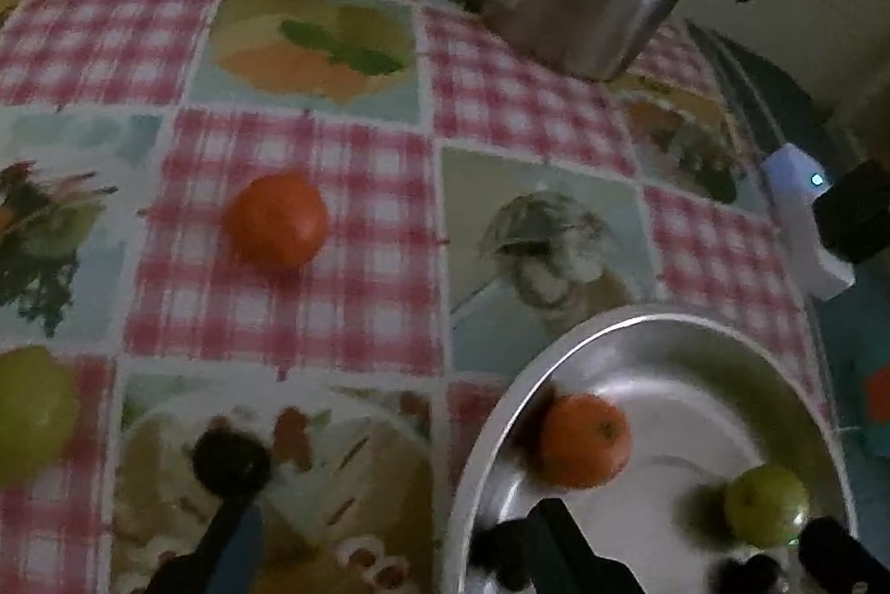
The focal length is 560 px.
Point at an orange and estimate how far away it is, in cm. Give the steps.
Location: (278, 222)
Opposite edges: (241, 260), (316, 185)
Size in pixels = sqrt((316 - 241)^2 + (260 - 185)^2) = 106 px
Real size: about 3.9 cm
Distance = focal length * real size / size in pixels = 560 * 3.9 / 106 = 20.6 cm
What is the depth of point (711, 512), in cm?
22.1
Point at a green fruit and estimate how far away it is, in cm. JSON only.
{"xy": [14, 419], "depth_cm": 14.1}
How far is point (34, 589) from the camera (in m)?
0.151
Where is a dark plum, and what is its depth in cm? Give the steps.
Location: (228, 456)
Opposite edges: (195, 444), (267, 483)
Size in pixels = sqrt((267 - 195)^2 + (483 - 444)^2) = 82 px
Real size: about 2.6 cm
Distance = focal length * real size / size in pixels = 560 * 2.6 / 82 = 17.8 cm
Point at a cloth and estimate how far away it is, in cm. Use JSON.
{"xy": [288, 159], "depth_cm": 23.2}
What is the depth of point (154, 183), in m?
0.213
